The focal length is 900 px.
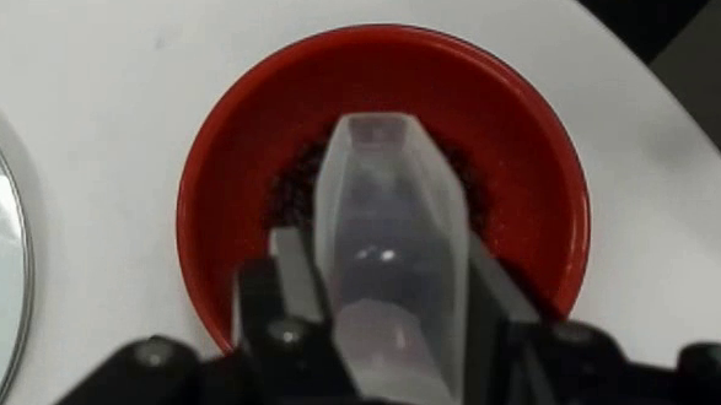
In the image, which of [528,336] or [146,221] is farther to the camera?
[146,221]

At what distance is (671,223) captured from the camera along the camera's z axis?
1.380ft

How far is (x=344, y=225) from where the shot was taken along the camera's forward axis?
174 mm

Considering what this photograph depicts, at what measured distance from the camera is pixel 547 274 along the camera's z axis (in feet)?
1.242

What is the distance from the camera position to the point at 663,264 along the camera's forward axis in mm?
419

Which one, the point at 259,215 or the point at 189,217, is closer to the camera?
the point at 189,217

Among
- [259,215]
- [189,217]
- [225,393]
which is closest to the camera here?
[225,393]

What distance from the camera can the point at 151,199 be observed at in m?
0.439

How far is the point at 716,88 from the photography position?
3.818 feet

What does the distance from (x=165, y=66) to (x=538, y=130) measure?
0.185 meters

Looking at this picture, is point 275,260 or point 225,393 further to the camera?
point 275,260

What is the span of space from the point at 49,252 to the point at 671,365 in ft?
0.951

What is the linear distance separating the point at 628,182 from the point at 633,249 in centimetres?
3.0

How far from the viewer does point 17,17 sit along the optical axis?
454 millimetres

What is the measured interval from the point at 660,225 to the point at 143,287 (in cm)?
23.7

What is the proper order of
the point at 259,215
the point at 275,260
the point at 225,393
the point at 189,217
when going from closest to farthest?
the point at 225,393 → the point at 275,260 → the point at 189,217 → the point at 259,215

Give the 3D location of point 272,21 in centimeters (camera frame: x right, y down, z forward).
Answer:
(-4.4, -9.0, 44.5)

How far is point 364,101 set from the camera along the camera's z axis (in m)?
0.423

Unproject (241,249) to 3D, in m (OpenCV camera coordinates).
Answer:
(-0.054, 0.022, 0.408)

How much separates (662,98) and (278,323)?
33.5cm

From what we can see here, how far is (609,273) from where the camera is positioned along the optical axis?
42.0 cm

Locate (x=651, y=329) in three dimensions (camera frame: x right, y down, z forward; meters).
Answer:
(0.122, 0.055, 0.416)

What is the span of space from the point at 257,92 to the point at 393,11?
0.091 m
